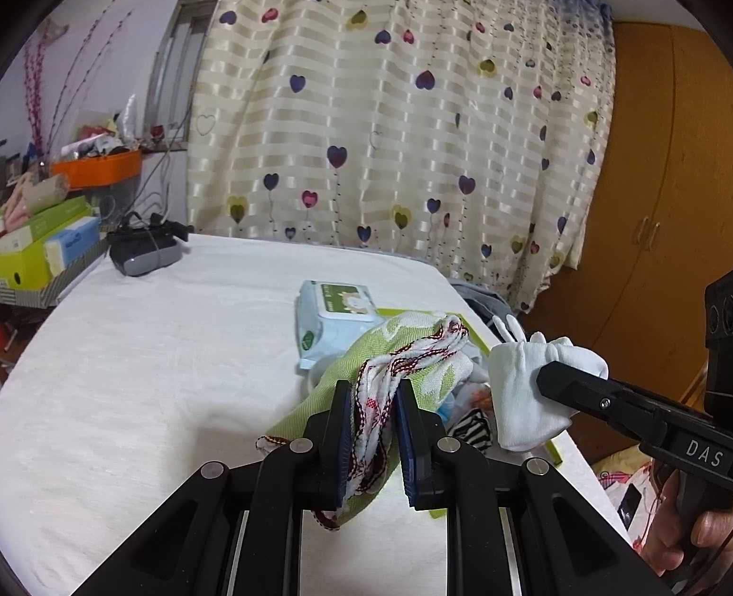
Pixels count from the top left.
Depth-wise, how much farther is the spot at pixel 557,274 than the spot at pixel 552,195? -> about 5.5 inches
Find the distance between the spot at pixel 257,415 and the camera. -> about 10.0 inches
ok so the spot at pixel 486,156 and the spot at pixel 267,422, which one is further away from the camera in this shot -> the spot at pixel 486,156
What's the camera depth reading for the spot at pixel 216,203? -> about 25.4 inches
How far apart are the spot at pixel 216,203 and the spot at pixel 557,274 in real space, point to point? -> about 46.8 inches
